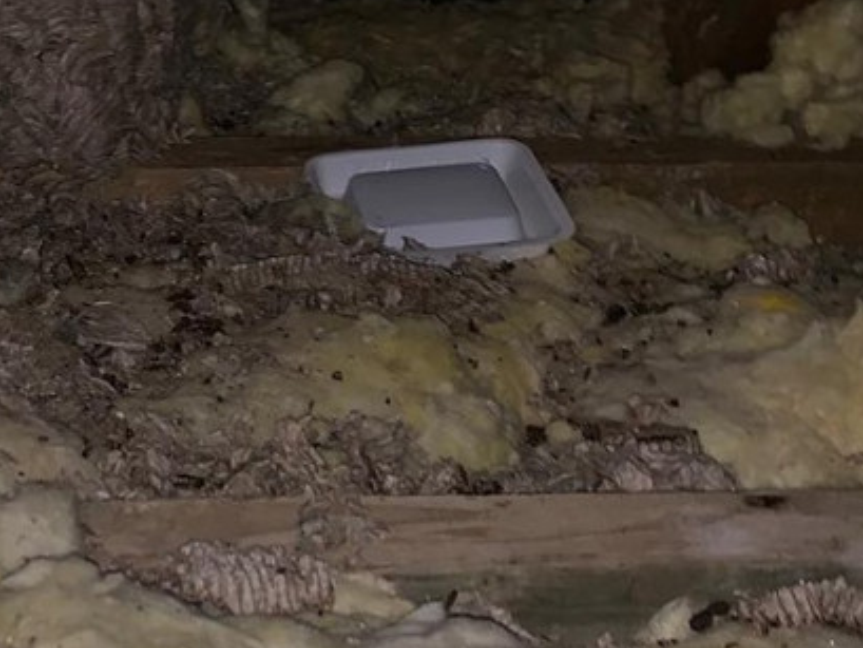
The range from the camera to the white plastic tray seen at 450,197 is 5.2 feet.
